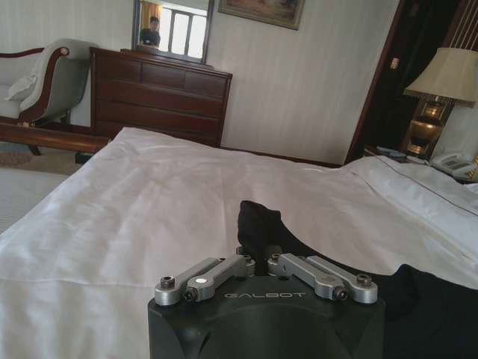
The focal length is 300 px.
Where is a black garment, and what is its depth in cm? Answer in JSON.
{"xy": [148, 37], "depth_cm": 274.0}
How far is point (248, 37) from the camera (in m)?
2.89
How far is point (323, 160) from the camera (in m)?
3.49
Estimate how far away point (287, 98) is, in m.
3.17
